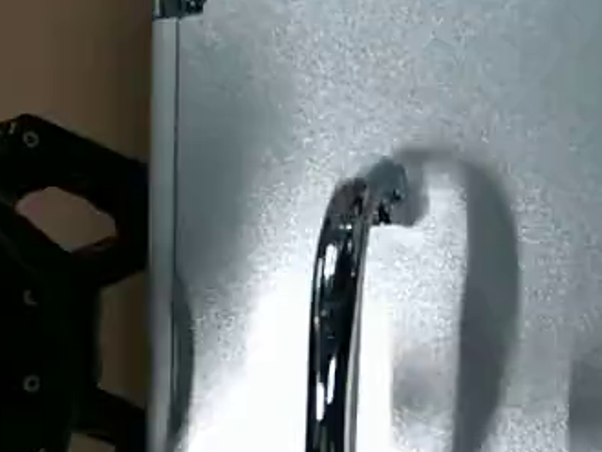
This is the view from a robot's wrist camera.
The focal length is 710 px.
Query: What's the distance from my viewpoint to the point at (516,343)?
Result: It's roughly 17.7 cm from the lens.
Query: Say which is nearer to the lens: the point at (187,90) or the slim handle seen at (343,390).
Result: The slim handle seen at (343,390), I think.
Query: Find the distance between the point at (436,180) and the camera.
Result: Roughly 18.5 cm from the viewpoint.
